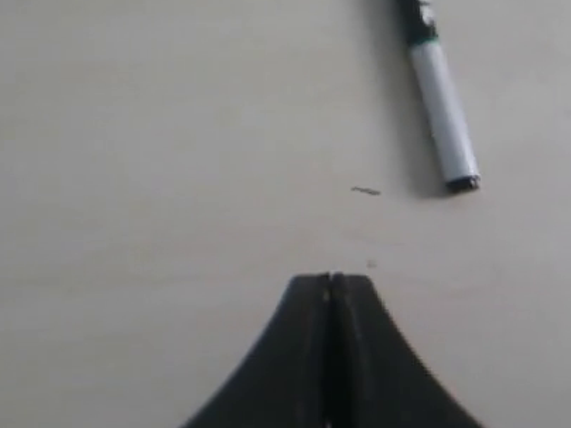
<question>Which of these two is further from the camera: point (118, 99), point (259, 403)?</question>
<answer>point (118, 99)</answer>
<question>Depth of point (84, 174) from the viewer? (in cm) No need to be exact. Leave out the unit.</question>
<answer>29</answer>
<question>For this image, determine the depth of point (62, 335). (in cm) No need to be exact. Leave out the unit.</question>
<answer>28</answer>
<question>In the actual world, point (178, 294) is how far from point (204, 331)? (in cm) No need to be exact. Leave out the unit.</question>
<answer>2</answer>
